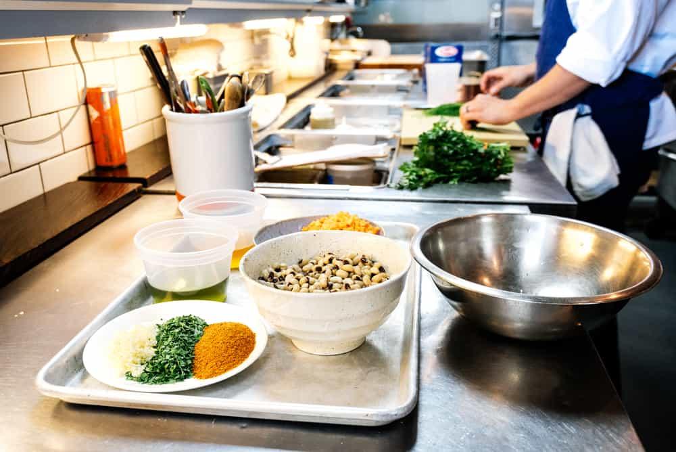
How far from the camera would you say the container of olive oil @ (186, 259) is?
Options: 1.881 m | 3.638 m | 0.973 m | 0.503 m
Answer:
0.973 m
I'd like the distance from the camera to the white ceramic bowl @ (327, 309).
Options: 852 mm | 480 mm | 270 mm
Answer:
852 mm
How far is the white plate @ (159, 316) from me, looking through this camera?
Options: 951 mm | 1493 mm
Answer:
951 mm
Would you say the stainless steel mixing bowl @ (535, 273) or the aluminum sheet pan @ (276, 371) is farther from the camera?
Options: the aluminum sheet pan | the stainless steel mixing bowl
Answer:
the stainless steel mixing bowl
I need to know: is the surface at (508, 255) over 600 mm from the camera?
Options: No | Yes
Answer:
Yes
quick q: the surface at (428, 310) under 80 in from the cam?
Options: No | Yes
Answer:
Yes
